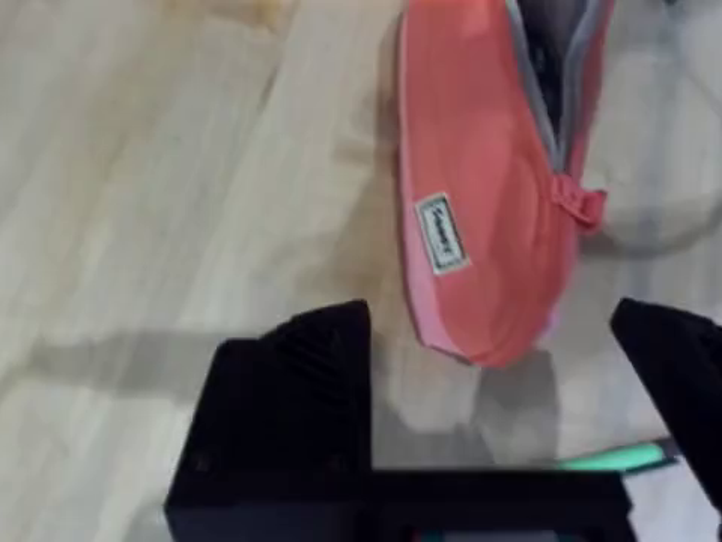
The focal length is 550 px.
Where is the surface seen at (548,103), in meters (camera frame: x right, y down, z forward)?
(0.076, -0.068, 0.223)

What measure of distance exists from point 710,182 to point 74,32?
1.279 feet

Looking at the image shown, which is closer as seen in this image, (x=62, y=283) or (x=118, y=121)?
(x=62, y=283)

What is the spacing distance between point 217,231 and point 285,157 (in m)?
0.055

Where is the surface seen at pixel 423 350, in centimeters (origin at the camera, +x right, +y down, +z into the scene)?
(3.3, 4.2, 29.1)

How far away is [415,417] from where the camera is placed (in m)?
0.282

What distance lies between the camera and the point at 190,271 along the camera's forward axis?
0.906 ft

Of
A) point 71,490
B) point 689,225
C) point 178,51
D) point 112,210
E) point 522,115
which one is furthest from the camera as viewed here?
point 689,225

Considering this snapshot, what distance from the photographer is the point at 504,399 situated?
0.294 metres

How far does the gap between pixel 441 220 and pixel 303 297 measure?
0.269ft

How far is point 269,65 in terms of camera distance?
0.311 metres

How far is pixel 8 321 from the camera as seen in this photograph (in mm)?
255

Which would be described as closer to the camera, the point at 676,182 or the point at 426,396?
the point at 426,396

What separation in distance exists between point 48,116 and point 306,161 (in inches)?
5.17

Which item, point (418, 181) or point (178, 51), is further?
point (178, 51)

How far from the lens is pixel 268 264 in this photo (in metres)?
0.285

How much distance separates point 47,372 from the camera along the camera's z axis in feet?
0.830

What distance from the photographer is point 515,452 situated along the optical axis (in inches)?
11.37

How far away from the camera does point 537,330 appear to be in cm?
24.5

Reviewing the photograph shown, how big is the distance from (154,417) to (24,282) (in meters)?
0.088

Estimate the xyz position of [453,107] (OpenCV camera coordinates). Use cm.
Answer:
(4.2, -7.4, 24.7)

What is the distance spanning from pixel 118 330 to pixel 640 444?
0.280m

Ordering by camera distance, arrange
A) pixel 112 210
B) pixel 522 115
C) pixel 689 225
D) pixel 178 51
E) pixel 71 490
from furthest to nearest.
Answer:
pixel 689 225
pixel 178 51
pixel 112 210
pixel 71 490
pixel 522 115
